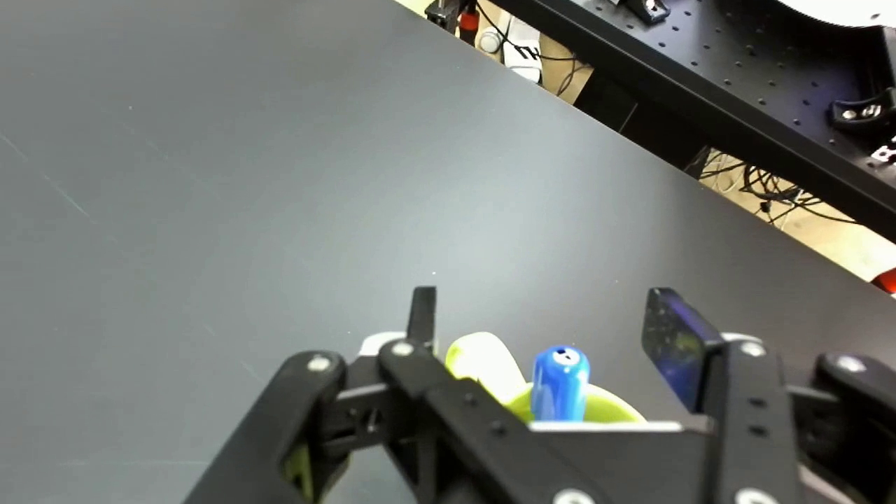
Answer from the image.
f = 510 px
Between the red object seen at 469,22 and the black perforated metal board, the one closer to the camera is the black perforated metal board.
